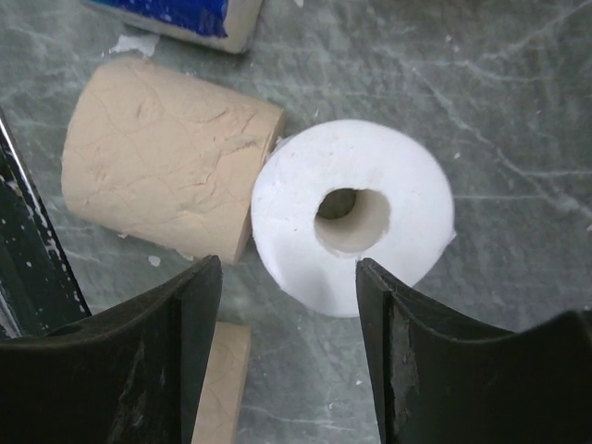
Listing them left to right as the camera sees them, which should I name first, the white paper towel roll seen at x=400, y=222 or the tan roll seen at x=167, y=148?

the tan roll

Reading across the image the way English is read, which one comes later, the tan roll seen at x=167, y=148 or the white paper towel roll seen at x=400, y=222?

the white paper towel roll

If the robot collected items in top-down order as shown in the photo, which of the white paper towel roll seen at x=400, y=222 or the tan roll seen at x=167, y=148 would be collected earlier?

the tan roll

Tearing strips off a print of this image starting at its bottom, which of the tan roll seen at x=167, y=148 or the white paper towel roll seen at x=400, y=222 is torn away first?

the white paper towel roll

